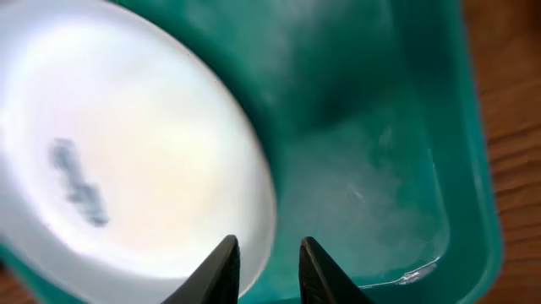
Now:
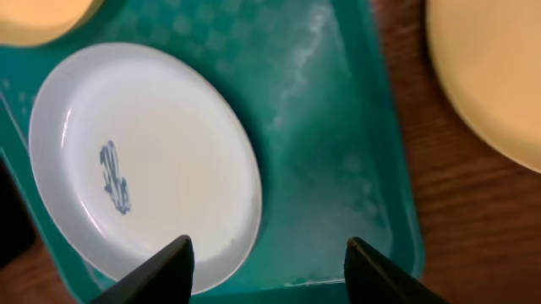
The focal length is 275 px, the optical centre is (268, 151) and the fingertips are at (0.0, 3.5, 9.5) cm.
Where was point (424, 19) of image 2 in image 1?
out of view
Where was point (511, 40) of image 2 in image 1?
out of view
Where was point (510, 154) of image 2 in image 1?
out of view
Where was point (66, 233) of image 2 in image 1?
[35, 257]
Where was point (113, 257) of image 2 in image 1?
[99, 278]
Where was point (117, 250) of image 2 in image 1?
[104, 270]
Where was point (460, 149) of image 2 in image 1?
out of view
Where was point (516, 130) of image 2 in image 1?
out of view
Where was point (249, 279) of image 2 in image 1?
[264, 289]
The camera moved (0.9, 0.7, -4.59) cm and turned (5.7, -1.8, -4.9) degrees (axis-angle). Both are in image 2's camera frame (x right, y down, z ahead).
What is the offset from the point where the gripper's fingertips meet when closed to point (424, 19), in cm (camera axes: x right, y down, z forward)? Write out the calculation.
Same point in image 1: out of view, so can't triangulate
Estimated depth: about 14.3 cm
Right of the camera: about 8.3 cm
Down from the camera: about -7.0 cm
From the fingertips = (right, down, depth) - fingertips = (8.3, -7.0, 14.3) - (0.0, 3.5, 9.5) = (8.3, -10.5, 4.8) cm
Between the fingers? no
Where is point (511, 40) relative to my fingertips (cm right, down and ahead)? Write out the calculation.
Same point in image 1: out of view, so can't triangulate
Estimated depth: about 13.4 cm
Right of the camera: about 12.0 cm
Down from the camera: about -5.5 cm
From the fingertips = (right, down, depth) - fingertips = (12.0, -5.5, 13.4) - (0.0, 3.5, 9.5) = (12.0, -9.0, 3.9) cm
Between the fingers? no
